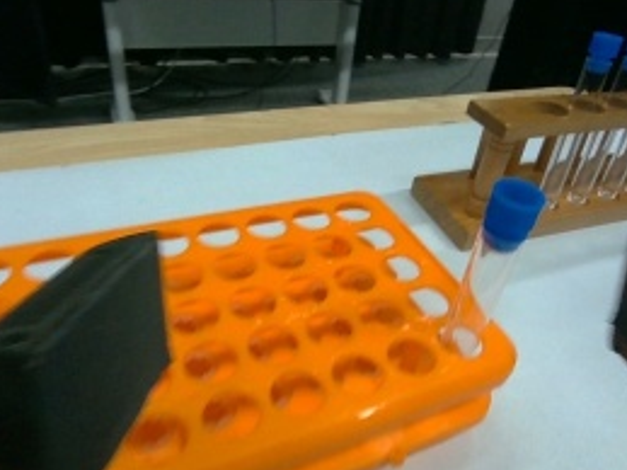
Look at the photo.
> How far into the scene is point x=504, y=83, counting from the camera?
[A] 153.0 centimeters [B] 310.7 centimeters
[A] 153.0 centimeters
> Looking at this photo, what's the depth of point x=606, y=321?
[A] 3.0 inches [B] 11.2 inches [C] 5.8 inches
[B] 11.2 inches
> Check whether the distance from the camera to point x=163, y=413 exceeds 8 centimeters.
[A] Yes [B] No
[A] Yes
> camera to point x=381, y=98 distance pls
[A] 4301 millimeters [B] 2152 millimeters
[B] 2152 millimeters
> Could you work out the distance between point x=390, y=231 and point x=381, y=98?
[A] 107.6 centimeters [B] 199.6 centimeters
[B] 199.6 centimeters
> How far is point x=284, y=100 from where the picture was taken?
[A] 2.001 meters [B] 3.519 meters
[A] 2.001 meters
